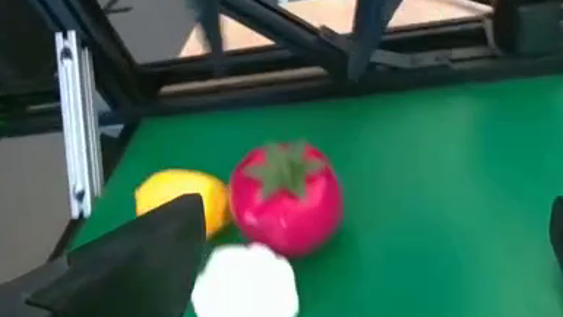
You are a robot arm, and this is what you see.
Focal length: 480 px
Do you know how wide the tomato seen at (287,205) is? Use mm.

65 mm.

